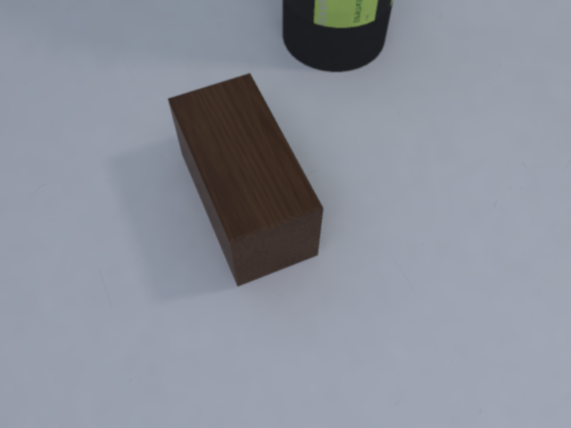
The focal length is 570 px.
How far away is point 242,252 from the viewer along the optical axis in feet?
0.933

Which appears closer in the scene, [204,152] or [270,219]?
[270,219]

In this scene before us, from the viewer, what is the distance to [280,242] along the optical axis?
11.51 inches

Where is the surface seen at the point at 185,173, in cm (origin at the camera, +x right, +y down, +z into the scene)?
(-6.3, -2.5, 35.6)

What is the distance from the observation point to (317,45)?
15.07 inches

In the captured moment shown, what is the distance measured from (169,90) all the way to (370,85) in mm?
139

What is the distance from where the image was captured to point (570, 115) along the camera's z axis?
382 mm

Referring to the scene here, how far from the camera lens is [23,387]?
0.289 m

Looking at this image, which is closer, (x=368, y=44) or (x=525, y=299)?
(x=525, y=299)

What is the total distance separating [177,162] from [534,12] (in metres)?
0.295

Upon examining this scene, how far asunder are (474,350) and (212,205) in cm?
15.7

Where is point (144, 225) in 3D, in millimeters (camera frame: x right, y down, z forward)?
(-83, 7, 338)

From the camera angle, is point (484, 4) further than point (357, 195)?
Yes

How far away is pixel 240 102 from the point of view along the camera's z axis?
31.4 cm

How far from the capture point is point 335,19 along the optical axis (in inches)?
14.20

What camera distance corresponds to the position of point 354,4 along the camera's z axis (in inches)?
13.83

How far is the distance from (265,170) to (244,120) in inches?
1.38
